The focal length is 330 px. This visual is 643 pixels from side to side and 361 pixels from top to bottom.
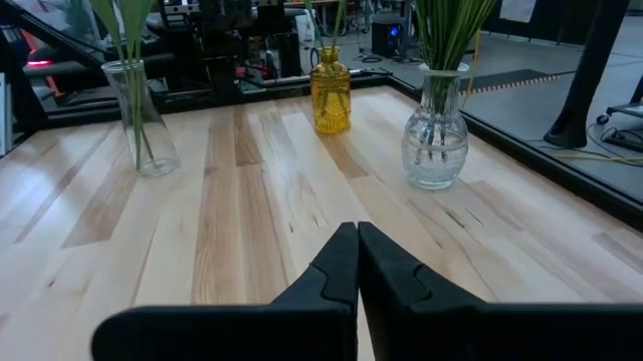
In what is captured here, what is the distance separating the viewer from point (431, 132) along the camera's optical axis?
353mm

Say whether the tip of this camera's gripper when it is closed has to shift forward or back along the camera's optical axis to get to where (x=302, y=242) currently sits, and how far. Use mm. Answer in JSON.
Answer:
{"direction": "forward", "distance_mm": 201}

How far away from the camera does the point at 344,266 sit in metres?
0.072

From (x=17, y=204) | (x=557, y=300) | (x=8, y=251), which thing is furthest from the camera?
(x=17, y=204)

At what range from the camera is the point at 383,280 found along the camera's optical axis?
0.231ft

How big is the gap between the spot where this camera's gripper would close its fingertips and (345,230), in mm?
13

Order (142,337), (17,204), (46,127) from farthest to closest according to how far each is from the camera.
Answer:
1. (46,127)
2. (17,204)
3. (142,337)

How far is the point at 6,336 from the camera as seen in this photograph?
0.238 metres

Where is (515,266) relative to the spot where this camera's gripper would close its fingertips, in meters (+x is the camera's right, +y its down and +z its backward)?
(0.147, 0.052, -0.159)

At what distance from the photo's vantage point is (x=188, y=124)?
61.1 centimetres

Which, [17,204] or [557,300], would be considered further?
[17,204]

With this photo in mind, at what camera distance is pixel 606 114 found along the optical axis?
262.3 centimetres

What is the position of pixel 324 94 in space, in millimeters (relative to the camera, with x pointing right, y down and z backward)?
(-5, -140, -518)

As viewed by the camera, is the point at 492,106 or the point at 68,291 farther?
the point at 492,106

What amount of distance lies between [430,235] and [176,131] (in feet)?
1.586

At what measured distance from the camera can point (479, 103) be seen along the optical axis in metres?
3.075

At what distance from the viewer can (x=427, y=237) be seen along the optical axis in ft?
1.004

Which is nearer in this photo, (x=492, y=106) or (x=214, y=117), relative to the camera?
(x=214, y=117)

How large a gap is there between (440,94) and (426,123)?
1.34 inches

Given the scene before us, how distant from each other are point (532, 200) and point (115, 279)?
42.1 centimetres

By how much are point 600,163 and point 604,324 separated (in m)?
2.665

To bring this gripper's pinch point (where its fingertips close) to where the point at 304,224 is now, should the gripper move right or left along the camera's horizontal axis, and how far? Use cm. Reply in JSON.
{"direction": "left", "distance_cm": 3.3}

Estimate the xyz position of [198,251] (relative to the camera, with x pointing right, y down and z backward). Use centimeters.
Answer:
(-12.2, 6.6, -30.7)

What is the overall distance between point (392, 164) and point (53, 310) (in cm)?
37.5

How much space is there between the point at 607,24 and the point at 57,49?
2815mm

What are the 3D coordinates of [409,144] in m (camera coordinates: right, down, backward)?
(0.096, -0.043, -0.378)

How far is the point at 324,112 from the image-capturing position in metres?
0.530
